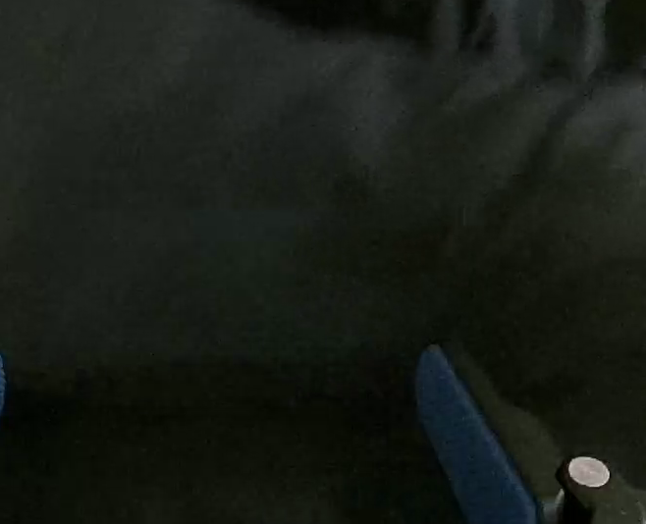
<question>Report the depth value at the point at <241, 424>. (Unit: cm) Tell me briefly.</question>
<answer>The range from the camera to the point at <241, 424> is 14.0 centimeters.</answer>
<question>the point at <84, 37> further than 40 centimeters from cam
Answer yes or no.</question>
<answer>No</answer>
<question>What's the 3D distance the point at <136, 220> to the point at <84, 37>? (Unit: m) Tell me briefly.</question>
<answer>The 3D distance between the point at <136, 220> and the point at <84, 37> comes to 0.079 meters.</answer>
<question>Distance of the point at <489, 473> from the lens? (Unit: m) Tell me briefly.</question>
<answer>The depth of the point at <489, 473> is 0.089 meters.</answer>
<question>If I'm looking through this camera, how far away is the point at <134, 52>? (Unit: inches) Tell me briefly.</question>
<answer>The z-distance from the camera to the point at <134, 52> is 7.3 inches.</answer>
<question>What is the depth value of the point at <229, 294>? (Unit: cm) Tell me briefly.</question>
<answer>The camera sees the point at <229, 294> at a depth of 15.1 centimeters.</answer>
